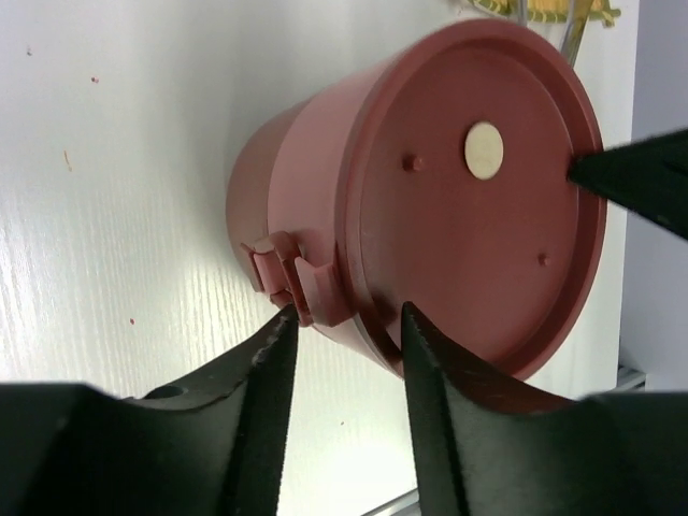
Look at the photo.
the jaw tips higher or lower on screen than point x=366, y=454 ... higher
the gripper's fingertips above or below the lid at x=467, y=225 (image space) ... below
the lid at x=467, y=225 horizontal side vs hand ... right
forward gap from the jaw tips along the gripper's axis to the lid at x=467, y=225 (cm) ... 3.5
